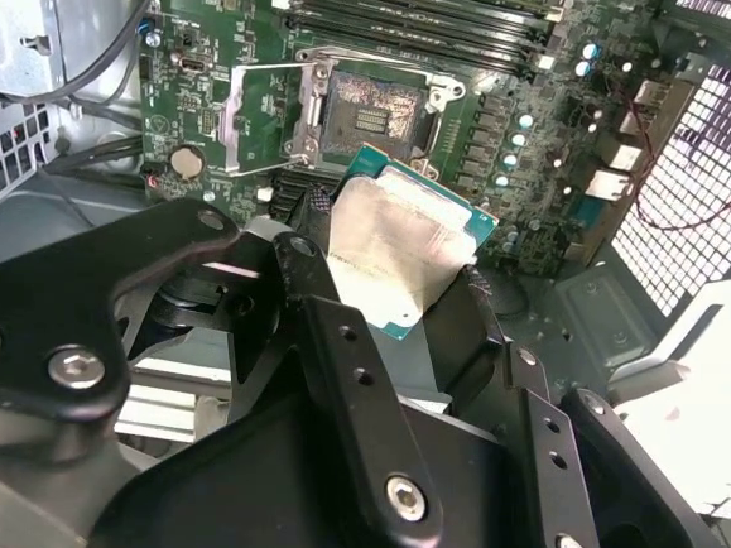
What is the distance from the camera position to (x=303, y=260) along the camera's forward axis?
108 mm

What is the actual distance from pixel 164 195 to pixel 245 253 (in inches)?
10.49

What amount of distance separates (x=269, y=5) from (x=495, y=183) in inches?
6.95

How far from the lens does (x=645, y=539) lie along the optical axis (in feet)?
0.288

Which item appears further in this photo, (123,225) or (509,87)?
(509,87)

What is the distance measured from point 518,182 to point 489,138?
0.039 m

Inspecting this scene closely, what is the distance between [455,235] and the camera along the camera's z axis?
0.140 metres

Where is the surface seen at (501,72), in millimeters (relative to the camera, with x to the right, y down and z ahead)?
(80, -119, 297)

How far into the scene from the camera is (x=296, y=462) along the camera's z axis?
6.8 cm

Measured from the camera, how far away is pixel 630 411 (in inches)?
9.82

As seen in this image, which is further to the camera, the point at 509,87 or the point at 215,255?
the point at 509,87

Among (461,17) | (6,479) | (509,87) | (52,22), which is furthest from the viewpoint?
(509,87)

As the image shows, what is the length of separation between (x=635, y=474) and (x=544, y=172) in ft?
0.883

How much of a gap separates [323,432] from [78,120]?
344mm

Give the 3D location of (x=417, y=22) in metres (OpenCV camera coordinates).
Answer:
(0.029, -0.141, 0.281)

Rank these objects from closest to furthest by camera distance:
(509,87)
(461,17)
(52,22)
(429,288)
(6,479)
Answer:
1. (6,479)
2. (429,288)
3. (52,22)
4. (461,17)
5. (509,87)

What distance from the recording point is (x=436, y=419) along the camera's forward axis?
8.8cm

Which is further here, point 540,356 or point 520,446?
point 540,356

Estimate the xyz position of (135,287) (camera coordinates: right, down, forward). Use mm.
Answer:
(-37, 2, 79)

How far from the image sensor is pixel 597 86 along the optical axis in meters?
0.300

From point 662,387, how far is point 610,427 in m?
0.167

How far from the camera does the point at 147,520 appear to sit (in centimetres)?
5.3

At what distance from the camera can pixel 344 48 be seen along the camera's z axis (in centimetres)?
29.0
